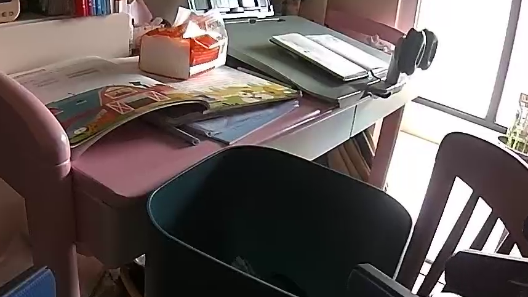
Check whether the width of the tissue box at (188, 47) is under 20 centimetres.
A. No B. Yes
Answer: B
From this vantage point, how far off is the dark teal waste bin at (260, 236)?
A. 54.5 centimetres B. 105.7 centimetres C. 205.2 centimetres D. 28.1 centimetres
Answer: A
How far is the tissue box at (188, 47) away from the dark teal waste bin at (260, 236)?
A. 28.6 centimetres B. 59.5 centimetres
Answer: A
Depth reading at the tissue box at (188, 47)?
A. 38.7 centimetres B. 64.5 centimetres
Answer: B
